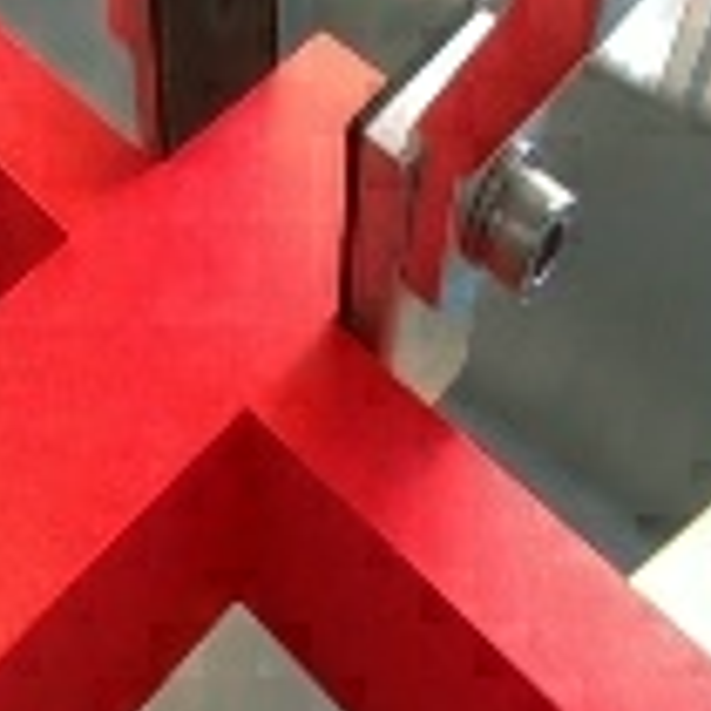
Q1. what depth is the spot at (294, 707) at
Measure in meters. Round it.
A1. Roughly 0.32 m from the viewpoint.

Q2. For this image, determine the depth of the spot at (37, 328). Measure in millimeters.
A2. 121 mm or so.

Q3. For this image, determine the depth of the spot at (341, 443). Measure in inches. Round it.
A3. Maybe 5 in.

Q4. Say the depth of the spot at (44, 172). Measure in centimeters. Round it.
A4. About 14 cm from the camera.

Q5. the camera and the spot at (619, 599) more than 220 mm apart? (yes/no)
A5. No

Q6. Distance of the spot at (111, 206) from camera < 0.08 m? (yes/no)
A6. No

